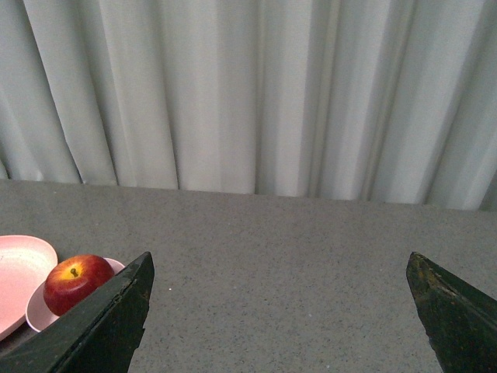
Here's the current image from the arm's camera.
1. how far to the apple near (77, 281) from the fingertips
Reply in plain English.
328 millimetres.
